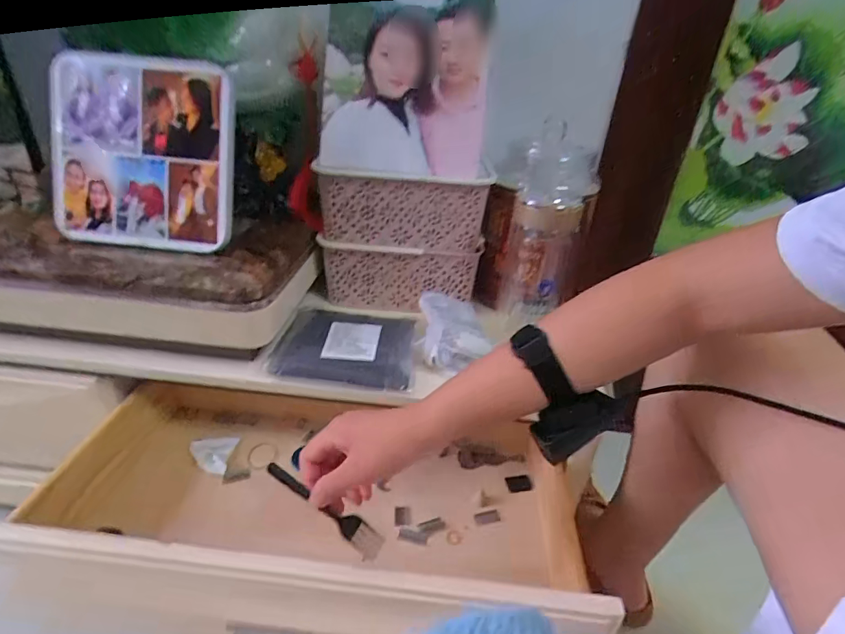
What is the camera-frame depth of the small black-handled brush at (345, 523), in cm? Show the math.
Edges: (271, 462), (376, 557)
Real size parallel to the image plane: about 11.5 cm
Apparent size = sqrt((376 - 271)^2 + (557 - 462)^2) = 142 px
Focal length: about 450 px
Distance = focal length * real size / apparent size = 450 * 11.5 / 142 = 36.4 cm
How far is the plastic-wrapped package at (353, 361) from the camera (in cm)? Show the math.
Edges: (270, 353), (413, 367)
Real size parallel to the image plane: about 17.2 cm
Apparent size = sqrt((413 - 270)^2 + (367 - 353)^2) = 144 px
Distance = focal length * real size / apparent size = 450 * 17.2 / 144 = 53.8 cm
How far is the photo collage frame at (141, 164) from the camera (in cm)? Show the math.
Edges: (141, 56), (141, 247)
Real size parallel to the image plane: about 20.9 cm
Apparent size = 247 - 56 = 191 px
Distance = focal length * real size / apparent size = 450 * 20.9 / 191 = 49.2 cm
